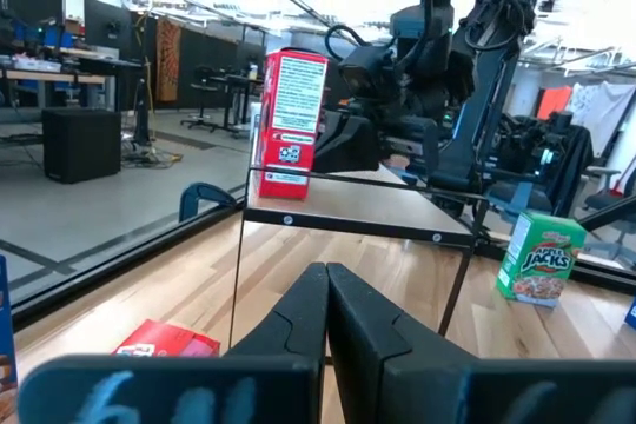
the green cereal box at x=547, y=242 span - 12.9 cm
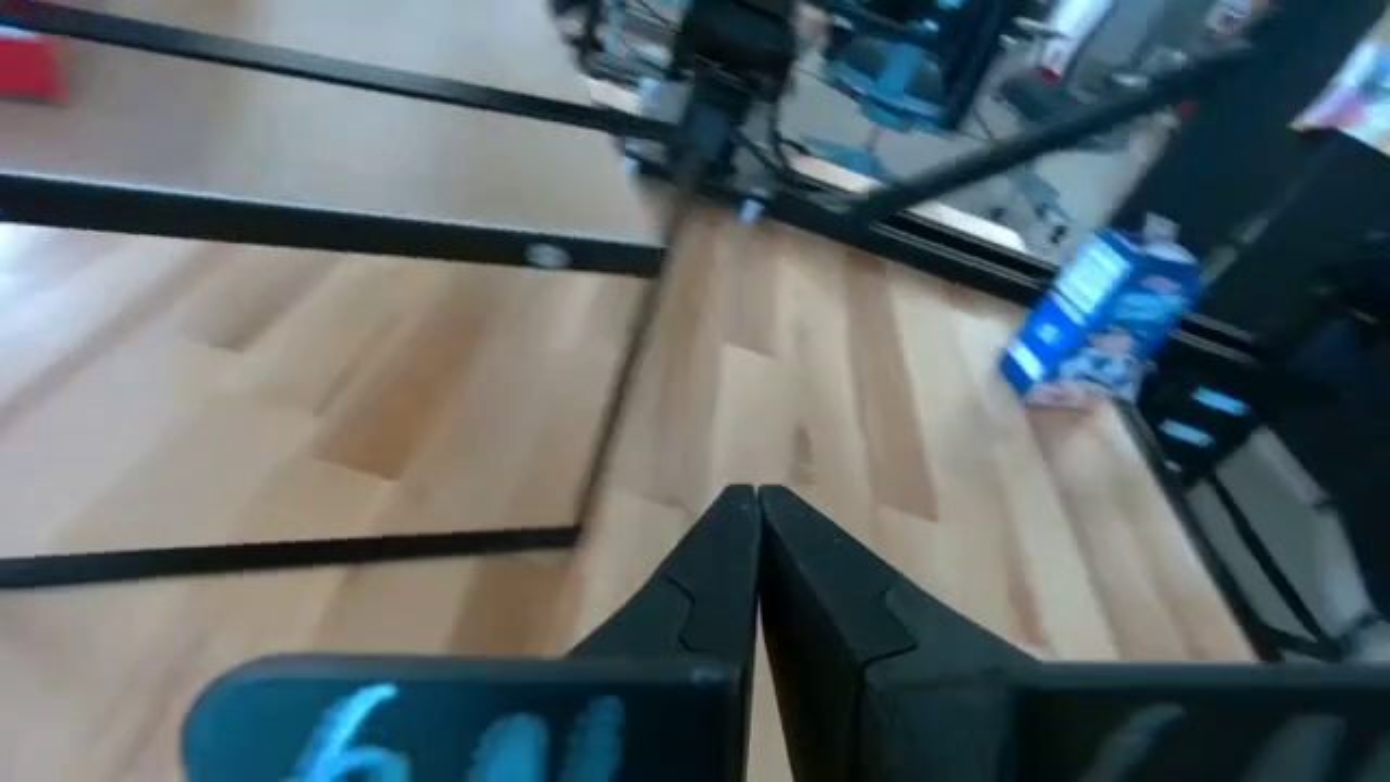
the blue box span - 12.8 cm
